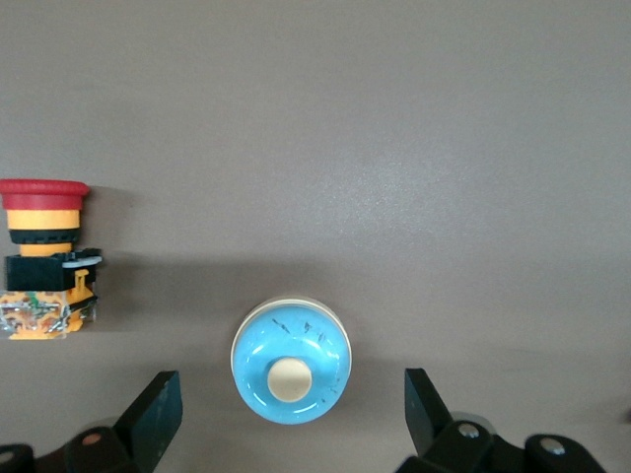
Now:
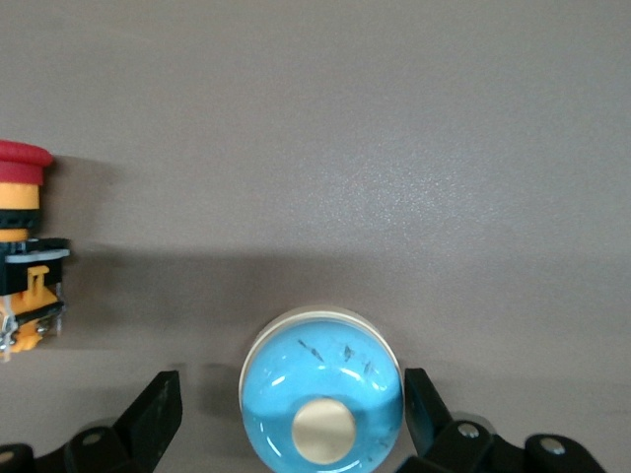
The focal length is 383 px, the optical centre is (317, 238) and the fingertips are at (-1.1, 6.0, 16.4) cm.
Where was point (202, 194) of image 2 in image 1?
[201, 213]
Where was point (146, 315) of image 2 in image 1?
[160, 305]
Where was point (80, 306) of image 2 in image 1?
[109, 299]
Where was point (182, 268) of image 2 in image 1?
[186, 269]
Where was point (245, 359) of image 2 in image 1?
[235, 335]
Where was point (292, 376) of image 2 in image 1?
[268, 345]
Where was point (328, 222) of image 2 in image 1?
[297, 232]
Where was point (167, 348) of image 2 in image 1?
[176, 329]
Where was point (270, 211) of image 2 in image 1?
[252, 225]
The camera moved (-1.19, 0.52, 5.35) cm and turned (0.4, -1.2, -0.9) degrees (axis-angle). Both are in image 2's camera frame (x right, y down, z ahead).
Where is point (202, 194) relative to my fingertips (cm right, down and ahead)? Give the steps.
In image 1: (201, 213)
Lens distortion: small
Without the rotation = (201, 213) rotated by (-0.4, 1.2, 0.9) degrees = (210, 214)
Shift in y = 214 − 194 = 20 px
Pixels from centre = 214 − 238 = -24 px
Depth = (focal length × move down − pixels from centre × move ahead) / shift = (383 × 0.52 − (-24) × 5.35) / 20 = (199.16 − (-128.4)) / 20 = 327.56 / 20 = 16.4 cm
Right of the camera = (x − centre x) × depth / focal length = (202 − 317) × 16.4 / 383 = -4.9 cm
Down from the camera = (y − centre y) × depth / focal length = (194 − 238) × 16.4 / 383 = -1.9 cm
Offset = (right, down, depth) − fingertips = (-4.9, -1.9, 16.4) − (-1.1, 6.0, 16.4) = (-3.8, -7.9, 0.0) cm
Between the fingers? no
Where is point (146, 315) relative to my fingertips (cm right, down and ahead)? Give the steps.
In image 1: (160, 305)
Lens distortion: small
Without the rotation = (160, 305) rotated by (-0.4, 1.2, 0.9) degrees = (168, 305)
Shift in x = 168 − 146 = 22 px
Pixels from centre = 168 − 317 = -149 px
Depth = (focal length × move right − pixels from centre × move ahead) / shift = (383 × (-1.19) − (-149) × 5.35) / 22 = (-455.77 − (-797.15)) / 22 = 341.38 / 22 = 15.5 cm
Right of the camera = (x − centre x) × depth / focal length = (146 − 317) × 15.5 / 383 = -6.9 cm
Down from the camera = (y − centre y) × depth / focal length = (315 − 238) × 15.5 / 383 = 3.1 cm
Offset = (right, down, depth) − fingertips = (-6.9, 3.1, 15.5) − (-1.1, 6.0, 16.4) = (-5.8, -2.9, -0.9) cm
Between the fingers? no
